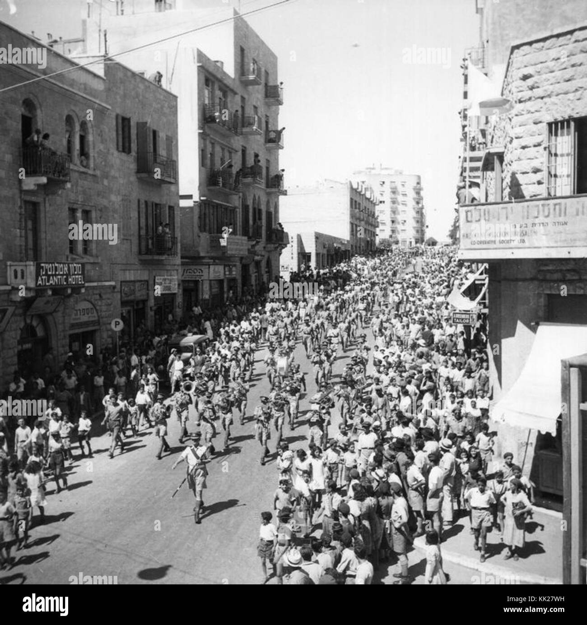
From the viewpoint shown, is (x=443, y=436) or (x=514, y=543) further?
(x=443, y=436)

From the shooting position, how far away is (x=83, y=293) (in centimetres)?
2425

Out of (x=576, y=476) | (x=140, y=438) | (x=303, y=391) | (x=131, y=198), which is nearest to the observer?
(x=576, y=476)

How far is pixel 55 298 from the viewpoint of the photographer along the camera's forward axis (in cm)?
2200

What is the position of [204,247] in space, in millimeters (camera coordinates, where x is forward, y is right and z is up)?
(36781, -5204, 3821)

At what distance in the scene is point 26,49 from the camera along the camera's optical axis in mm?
20453

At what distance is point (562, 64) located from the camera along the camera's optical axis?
44.6 feet

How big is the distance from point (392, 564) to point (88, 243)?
1897cm

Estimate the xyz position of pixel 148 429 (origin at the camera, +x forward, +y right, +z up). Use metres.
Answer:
(18.38, -4.23, -3.41)

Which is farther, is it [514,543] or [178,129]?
[178,129]

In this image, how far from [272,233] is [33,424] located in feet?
113

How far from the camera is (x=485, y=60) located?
23219mm

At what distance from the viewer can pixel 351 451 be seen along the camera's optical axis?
1228cm

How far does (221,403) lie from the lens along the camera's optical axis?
16375mm

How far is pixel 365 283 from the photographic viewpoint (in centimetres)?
4122

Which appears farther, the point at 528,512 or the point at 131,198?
the point at 131,198

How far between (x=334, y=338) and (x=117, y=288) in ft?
31.3

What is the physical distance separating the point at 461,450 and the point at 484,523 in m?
2.37

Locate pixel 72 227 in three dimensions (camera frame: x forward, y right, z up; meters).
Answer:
(23.75, -8.31, 3.22)

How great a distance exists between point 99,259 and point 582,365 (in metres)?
21.1

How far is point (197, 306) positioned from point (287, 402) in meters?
19.5

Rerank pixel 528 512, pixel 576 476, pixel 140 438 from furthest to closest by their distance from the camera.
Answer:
pixel 140 438, pixel 528 512, pixel 576 476

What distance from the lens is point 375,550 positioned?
10320mm
